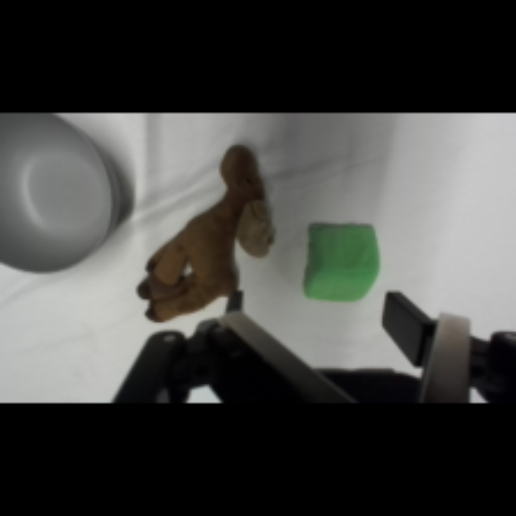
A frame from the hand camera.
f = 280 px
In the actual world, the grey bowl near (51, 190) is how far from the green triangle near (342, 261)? 359mm
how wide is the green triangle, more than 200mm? no
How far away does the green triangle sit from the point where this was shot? 318mm
